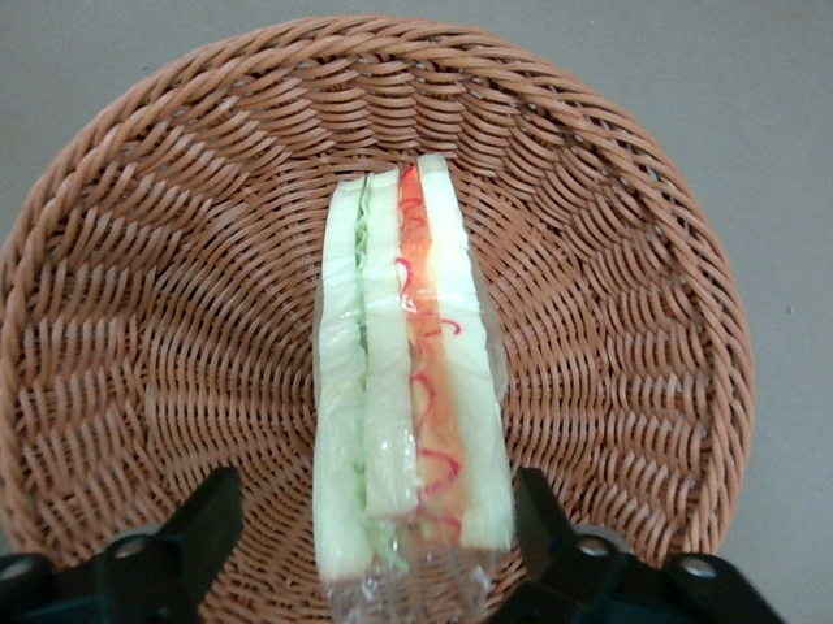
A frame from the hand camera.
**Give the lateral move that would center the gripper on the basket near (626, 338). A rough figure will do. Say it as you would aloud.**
Ten centimetres to the right

